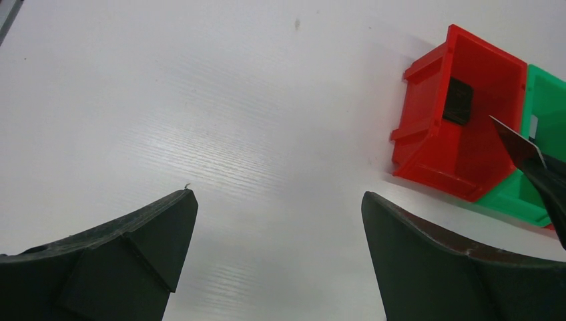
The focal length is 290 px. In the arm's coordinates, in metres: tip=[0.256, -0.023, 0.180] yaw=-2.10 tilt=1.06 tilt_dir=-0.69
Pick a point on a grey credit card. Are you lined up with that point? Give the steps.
Grey credit card: pixel (523, 150)
Spot straight below the gripper: (241, 201)
Offset right in the image: about 0.221 m
Offset up in the image: about 0.041 m
Image right, in the arm's axes = (cos(yaw), sin(yaw)) = (cos(-2.10), sin(-2.10)) = (-0.505, -0.863)
Image up, in the arm's axes = (-sin(yaw), cos(yaw)) = (0.863, -0.505)
Move = offset right * image right + offset up * image up = 0.221 * (-0.505, -0.863) + 0.041 * (0.863, -0.505) = (-0.076, -0.211) m
New position = tip + move = (0.256, -0.023) + (-0.076, -0.211) = (0.180, -0.234) m
Length of the move = sqrt((-0.076)^2 + (-0.211)^2) = 0.224 m
Lined up (within 0.02 m)? 0.224 >= 0.02, so no
